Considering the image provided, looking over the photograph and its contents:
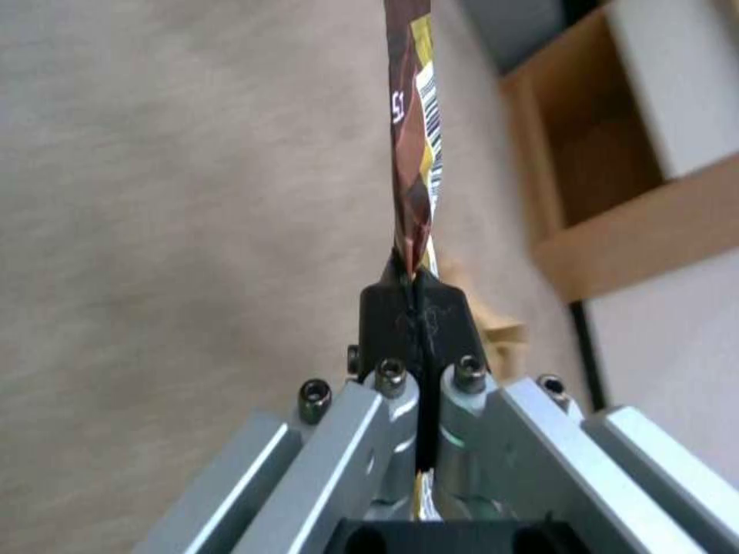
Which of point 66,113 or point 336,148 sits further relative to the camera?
point 336,148

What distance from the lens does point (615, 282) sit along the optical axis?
3.165 feet

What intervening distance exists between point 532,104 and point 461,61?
26.3 cm

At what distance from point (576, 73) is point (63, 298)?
1.138 meters

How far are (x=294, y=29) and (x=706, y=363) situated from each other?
39.82 inches

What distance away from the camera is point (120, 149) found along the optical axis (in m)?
0.218

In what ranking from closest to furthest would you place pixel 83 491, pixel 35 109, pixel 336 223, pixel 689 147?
1. pixel 83 491
2. pixel 35 109
3. pixel 336 223
4. pixel 689 147

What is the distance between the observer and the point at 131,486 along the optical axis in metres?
0.181

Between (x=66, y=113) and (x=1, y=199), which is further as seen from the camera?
(x=66, y=113)

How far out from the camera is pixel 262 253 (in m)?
0.283

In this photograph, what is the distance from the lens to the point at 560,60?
3.123ft

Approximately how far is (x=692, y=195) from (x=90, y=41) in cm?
94.3

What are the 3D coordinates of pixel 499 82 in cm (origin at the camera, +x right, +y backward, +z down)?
(36.4, -105.3, -41.4)

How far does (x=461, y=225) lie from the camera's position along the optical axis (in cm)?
63.8

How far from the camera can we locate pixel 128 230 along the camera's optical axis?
21.1 cm

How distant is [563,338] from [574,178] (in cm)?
37.1

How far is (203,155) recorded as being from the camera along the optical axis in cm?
26.3

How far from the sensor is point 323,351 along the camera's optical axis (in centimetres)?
30.8

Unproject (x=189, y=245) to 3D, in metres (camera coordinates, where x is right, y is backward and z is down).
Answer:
(-0.115, -0.238, -0.016)

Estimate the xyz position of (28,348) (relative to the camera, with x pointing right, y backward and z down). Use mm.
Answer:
(-151, -165, 24)

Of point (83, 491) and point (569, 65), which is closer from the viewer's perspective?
point (83, 491)

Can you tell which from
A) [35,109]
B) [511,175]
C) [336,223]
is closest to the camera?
[35,109]

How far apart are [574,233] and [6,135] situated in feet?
2.864
